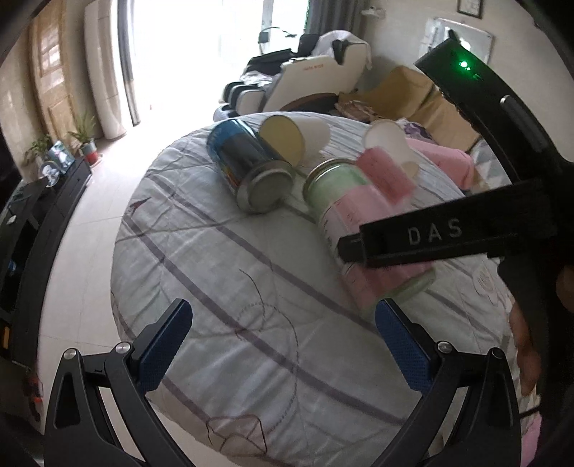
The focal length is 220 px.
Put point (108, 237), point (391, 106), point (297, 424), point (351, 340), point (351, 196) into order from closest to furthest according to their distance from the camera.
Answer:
point (297, 424) < point (351, 340) < point (351, 196) < point (108, 237) < point (391, 106)

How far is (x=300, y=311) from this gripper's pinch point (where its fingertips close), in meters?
0.049

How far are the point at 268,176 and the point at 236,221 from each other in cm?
5.8

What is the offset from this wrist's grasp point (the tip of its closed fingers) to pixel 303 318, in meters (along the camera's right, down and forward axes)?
(0.017, 0.030, 0.035)

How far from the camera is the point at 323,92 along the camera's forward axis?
154.0cm

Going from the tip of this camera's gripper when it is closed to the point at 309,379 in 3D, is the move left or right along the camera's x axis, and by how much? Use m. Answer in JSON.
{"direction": "right", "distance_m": 0.020}

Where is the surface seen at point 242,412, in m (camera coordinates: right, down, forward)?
(-0.027, 0.121, 0.115)

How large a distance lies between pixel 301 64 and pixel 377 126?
56.35 inches

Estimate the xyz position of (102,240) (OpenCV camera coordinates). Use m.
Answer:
(-1.061, 0.026, 0.987)

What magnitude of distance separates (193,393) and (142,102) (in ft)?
9.825

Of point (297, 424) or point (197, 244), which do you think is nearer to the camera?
point (297, 424)

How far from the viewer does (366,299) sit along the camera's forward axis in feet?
0.494

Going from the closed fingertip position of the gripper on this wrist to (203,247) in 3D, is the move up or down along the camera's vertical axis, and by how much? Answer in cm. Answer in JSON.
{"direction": "up", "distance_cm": 2.5}

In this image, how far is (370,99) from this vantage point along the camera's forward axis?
167.2 cm

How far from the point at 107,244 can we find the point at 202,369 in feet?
4.169

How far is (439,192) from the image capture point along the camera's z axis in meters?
0.299

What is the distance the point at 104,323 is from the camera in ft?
2.381

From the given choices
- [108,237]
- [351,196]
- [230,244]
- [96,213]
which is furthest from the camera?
[96,213]

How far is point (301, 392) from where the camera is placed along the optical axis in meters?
0.128

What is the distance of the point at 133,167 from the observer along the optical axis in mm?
1417

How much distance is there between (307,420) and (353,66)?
86.25 inches

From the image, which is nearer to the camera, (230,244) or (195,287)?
(195,287)

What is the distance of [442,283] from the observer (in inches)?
7.60

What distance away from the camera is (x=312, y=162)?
30.1 centimetres

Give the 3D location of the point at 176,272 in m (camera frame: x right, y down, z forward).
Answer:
(-0.093, 0.032, 0.177)

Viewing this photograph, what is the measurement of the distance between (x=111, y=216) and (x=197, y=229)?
1351 millimetres

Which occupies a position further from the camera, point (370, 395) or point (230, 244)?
point (230, 244)
